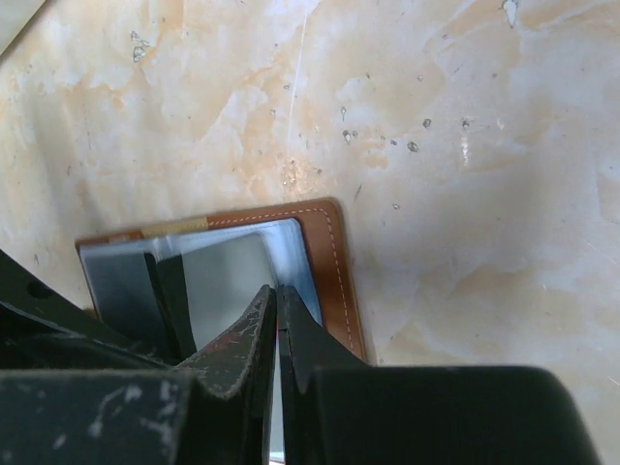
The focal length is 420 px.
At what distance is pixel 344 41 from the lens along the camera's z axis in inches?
4.91

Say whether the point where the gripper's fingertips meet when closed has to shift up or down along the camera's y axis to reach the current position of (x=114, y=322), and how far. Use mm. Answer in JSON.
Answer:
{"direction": "down", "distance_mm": 26}

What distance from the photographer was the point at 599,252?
105 millimetres

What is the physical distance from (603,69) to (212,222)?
0.133m

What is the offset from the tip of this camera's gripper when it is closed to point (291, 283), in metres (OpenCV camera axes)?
(0.004, -0.003, 0.006)

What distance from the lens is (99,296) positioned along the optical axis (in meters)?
0.218

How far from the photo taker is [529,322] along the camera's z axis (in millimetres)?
117

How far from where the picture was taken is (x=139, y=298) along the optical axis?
20.0 cm

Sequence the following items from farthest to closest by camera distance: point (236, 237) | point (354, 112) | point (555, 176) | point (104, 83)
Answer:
1. point (104, 83)
2. point (236, 237)
3. point (354, 112)
4. point (555, 176)

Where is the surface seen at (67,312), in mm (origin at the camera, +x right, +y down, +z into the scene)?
(-100, 33, 167)

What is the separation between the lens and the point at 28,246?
26.5 cm

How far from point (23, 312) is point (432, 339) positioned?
0.151m

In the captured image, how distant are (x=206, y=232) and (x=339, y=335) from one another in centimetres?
6.8

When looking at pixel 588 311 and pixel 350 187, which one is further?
pixel 350 187

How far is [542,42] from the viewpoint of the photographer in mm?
100

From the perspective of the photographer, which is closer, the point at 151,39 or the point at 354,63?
the point at 354,63

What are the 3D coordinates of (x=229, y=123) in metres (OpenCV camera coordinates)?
(-0.030, -0.040, 0.155)

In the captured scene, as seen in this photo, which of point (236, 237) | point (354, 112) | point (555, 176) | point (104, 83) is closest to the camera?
point (555, 176)

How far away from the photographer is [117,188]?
20.0cm

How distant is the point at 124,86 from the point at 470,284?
0.527ft

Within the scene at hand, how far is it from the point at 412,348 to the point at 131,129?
14.9 cm

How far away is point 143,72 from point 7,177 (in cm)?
15.6

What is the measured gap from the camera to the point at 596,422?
115 millimetres

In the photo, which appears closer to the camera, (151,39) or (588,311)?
(588,311)

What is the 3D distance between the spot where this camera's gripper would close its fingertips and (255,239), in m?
0.023

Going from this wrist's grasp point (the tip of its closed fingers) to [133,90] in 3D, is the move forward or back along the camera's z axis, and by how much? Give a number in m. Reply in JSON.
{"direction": "forward", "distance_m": 0.029}

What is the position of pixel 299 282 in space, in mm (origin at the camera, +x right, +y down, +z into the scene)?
(-4, 18, 152)
